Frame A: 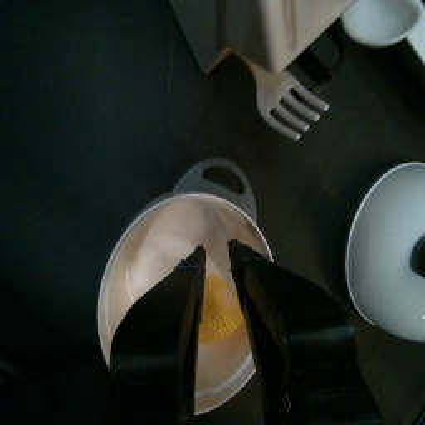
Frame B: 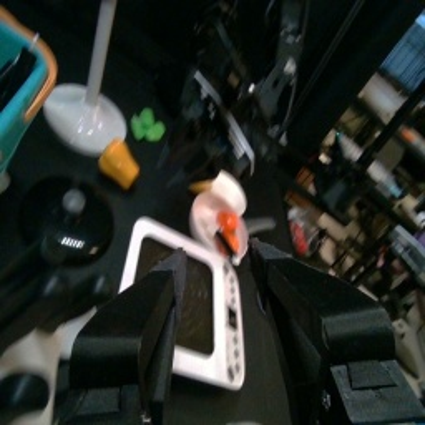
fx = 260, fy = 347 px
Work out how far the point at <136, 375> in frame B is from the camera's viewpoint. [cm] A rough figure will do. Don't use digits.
seven centimetres
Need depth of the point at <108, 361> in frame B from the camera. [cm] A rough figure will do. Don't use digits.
seven centimetres
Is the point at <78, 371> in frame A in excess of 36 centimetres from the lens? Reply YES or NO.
NO
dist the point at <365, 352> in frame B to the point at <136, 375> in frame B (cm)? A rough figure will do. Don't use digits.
six centimetres
